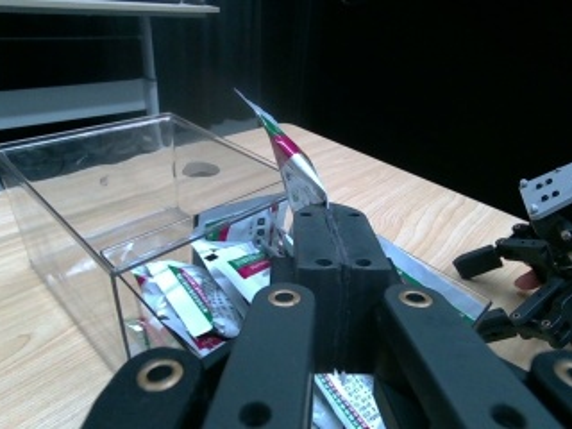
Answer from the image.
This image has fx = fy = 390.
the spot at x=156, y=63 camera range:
195.8 centimeters
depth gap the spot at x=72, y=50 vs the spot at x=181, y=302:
146.4 centimeters
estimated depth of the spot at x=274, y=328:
6.3 centimeters
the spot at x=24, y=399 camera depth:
24.1 centimeters
